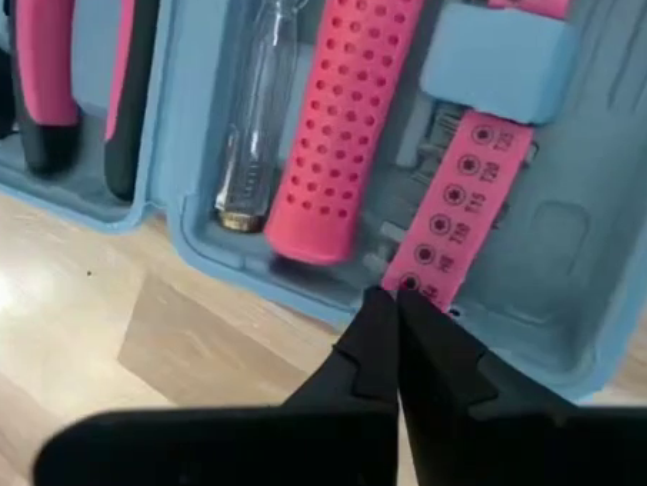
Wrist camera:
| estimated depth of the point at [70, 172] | 0.164 m |
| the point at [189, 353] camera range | 0.178 m |
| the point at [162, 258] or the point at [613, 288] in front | the point at [613, 288] |
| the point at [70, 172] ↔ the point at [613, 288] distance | 0.168 m |
